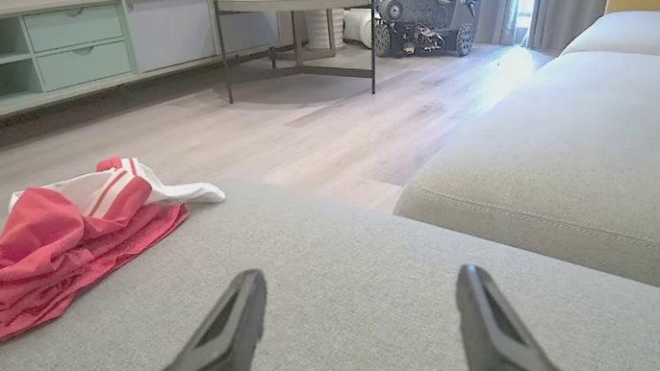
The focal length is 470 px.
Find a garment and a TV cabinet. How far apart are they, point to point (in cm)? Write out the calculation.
Garment: at (59, 244), depth ≈ 38.4 cm
TV cabinet: at (26, 59), depth ≈ 181.5 cm
Offset across the image ≈ 127.2 cm
Depth offset = 181.5 - 38.4 = 143.1 cm
Straight-line distance = √(offset across the image² + depth offset²) = √(127.2² + 143.1²) = 191.5 cm
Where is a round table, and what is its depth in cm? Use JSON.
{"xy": [295, 4], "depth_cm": 202.5}
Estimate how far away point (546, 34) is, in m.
3.367
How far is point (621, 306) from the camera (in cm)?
37.5
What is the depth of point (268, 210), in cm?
54.7
